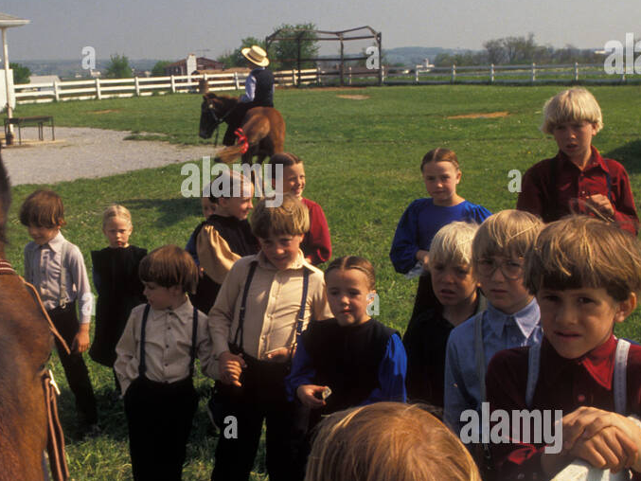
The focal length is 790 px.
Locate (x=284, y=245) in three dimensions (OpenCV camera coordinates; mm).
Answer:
(-184, 25, 3941)

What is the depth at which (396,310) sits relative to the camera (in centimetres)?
748

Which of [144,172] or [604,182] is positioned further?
[144,172]

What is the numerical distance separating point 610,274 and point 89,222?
1020 cm

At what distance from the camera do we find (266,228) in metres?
3.92

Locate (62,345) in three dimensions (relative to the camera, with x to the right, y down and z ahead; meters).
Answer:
(-0.75, 0.31, 2.24)

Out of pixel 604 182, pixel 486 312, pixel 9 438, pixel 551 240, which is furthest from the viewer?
pixel 604 182

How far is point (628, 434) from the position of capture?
192 centimetres

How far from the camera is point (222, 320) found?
4.06 m

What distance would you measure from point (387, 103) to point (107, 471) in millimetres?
30570

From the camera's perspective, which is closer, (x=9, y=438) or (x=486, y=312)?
(x=9, y=438)

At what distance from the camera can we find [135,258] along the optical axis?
207 inches

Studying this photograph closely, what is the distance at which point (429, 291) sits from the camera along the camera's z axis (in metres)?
4.45

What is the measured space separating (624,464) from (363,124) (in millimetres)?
23927

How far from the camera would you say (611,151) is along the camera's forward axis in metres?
16.4

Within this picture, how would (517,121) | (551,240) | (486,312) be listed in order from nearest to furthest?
(551,240)
(486,312)
(517,121)

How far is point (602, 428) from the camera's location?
1.90 m

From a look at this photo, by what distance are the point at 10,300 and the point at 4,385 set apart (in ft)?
0.88

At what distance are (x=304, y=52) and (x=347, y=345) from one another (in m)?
56.5

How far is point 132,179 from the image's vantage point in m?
15.3

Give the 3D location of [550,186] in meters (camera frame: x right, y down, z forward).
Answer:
(1.25, -0.30, 4.50)

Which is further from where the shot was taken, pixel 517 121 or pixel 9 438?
pixel 517 121

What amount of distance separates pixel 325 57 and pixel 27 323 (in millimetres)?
49690
